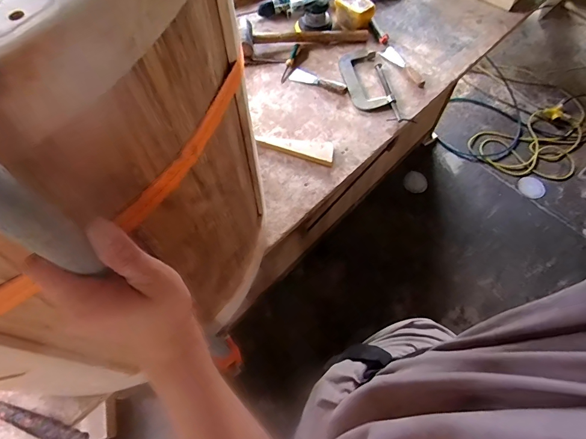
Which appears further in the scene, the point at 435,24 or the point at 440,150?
the point at 440,150

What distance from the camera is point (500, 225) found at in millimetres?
1644

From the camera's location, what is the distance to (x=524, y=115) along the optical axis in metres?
1.926

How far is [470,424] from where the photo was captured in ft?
0.755

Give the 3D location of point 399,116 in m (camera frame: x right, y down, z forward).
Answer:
(0.261, -0.252, 0.911)

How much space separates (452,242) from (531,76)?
1.139m

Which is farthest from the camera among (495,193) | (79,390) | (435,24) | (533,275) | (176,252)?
(495,193)

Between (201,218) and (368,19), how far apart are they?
823 millimetres

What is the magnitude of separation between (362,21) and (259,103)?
36.0 centimetres

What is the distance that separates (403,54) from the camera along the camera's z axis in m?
0.991

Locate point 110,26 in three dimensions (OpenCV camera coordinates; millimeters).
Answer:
(-102, -108, 207)

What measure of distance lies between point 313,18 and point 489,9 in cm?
50.5

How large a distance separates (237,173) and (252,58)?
2.001ft

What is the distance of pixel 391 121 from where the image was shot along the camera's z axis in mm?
893

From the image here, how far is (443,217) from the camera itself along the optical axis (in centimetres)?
170.0

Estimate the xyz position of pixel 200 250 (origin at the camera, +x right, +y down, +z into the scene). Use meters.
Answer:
(-0.114, 0.038, 0.459)

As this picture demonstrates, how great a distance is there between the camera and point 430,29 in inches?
40.64

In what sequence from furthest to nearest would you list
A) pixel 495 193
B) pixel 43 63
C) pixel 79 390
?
pixel 495 193, pixel 79 390, pixel 43 63

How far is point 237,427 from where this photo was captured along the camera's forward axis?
1.055ft

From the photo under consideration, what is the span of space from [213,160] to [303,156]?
46.7cm

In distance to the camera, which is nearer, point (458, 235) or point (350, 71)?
point (350, 71)

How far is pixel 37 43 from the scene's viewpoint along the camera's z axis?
7.26 inches
